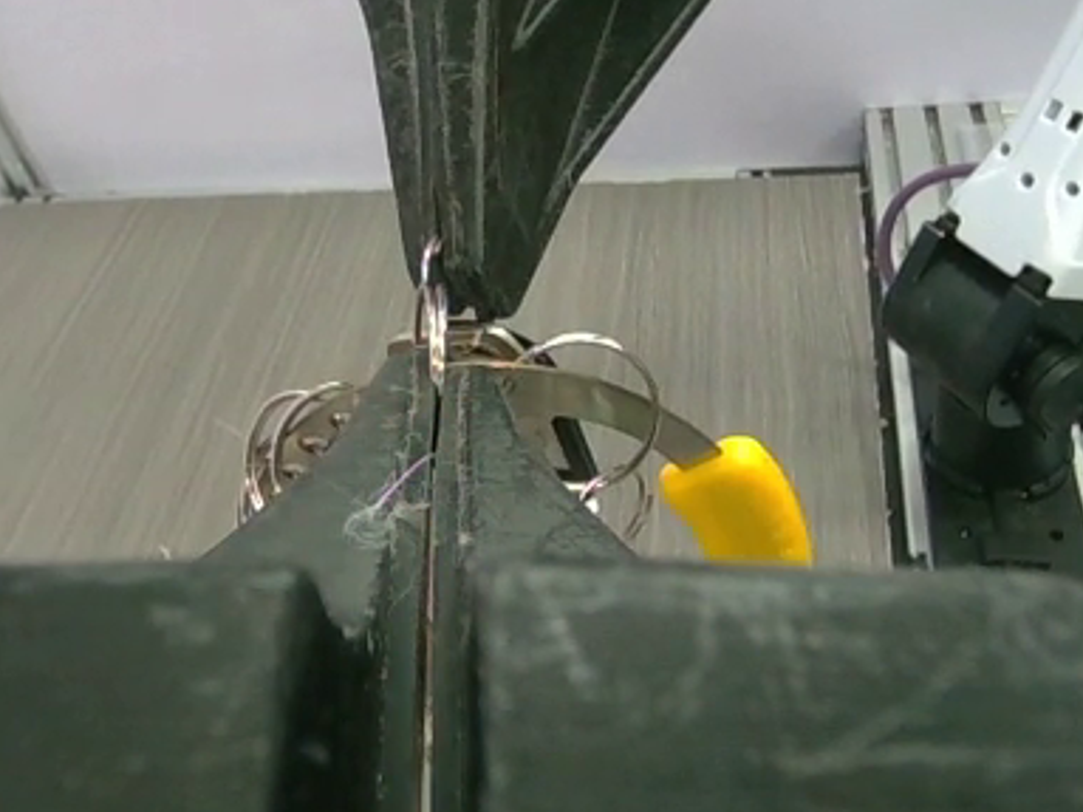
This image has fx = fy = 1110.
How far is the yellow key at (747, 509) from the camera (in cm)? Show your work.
Physical span ≈ 1.6 cm
Edges: (693, 535), (793, 489)
Span in the image = sqrt((793 - 693)^2 + (535 - 489)^2) = 110 px
Depth = focal length * physical span / span in the image = 1110 * 1.6 / 110 = 16.1 cm
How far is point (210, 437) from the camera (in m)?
0.697
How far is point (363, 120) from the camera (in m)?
0.887
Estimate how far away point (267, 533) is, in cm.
8.7
